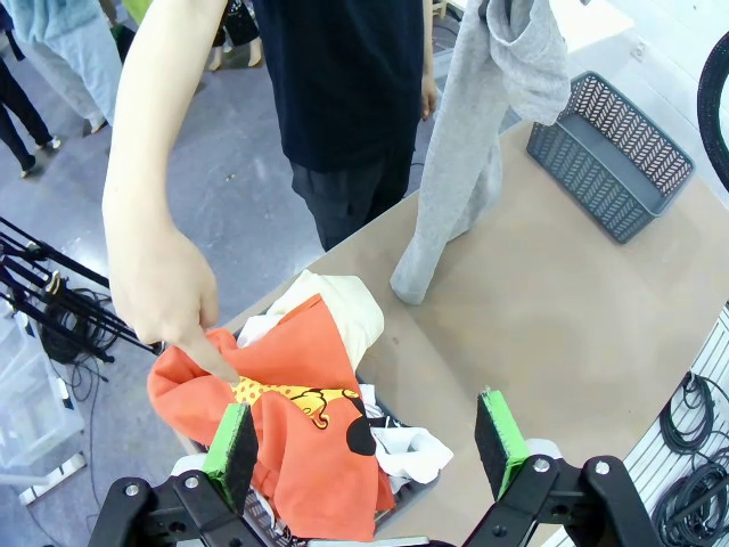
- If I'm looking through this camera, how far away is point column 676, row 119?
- Maybe 1472 millimeters.
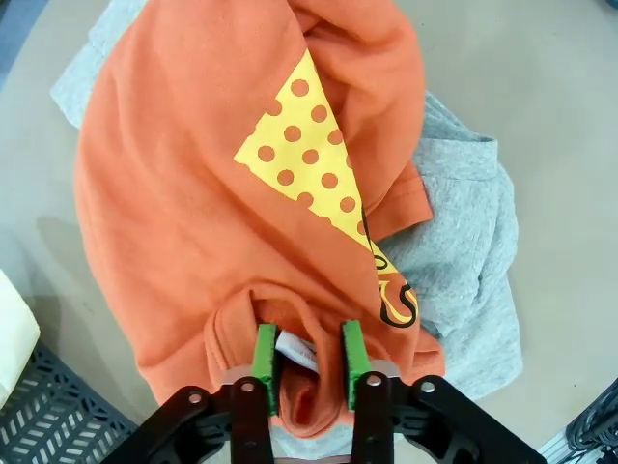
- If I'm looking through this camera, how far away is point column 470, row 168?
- Maybe 149 millimeters.
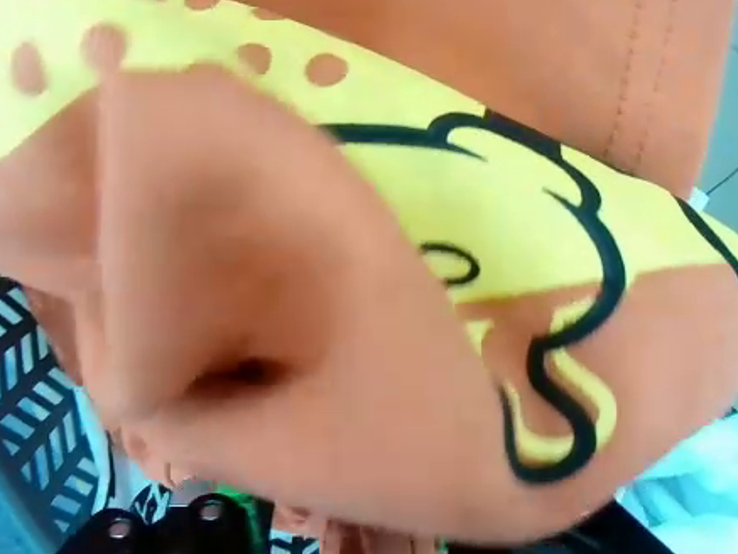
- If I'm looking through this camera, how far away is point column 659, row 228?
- Maybe 86 millimeters.
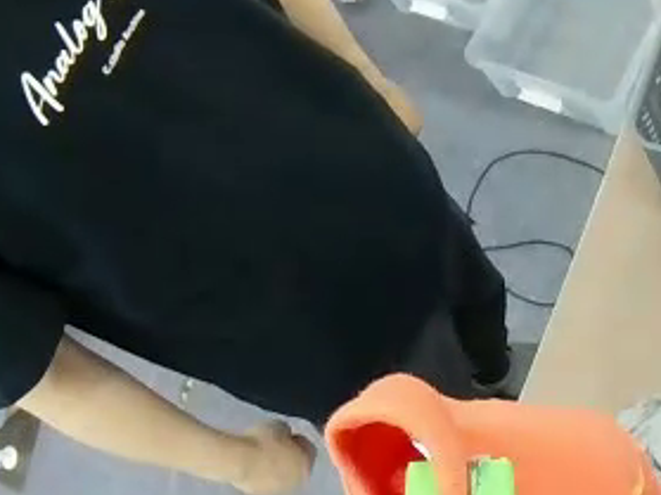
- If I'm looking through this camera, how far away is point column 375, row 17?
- Maybe 2091 millimeters.
